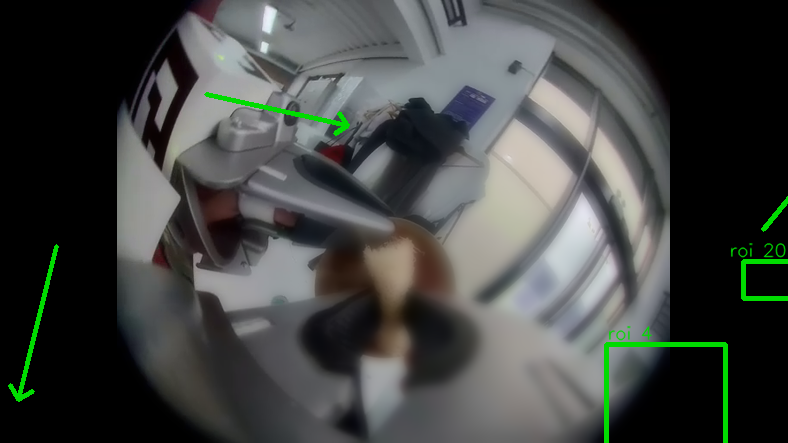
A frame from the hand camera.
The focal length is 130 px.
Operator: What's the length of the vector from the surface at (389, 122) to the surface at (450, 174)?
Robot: 17.5 inches
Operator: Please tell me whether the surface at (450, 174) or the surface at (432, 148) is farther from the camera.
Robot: The surface at (450, 174)
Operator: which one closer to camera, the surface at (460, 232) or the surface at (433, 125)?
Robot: The surface at (433, 125)
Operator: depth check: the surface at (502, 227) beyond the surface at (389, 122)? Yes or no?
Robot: Yes
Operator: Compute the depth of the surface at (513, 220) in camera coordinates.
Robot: 37.9 inches
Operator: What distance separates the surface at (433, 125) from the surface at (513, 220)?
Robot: 43.3 inches
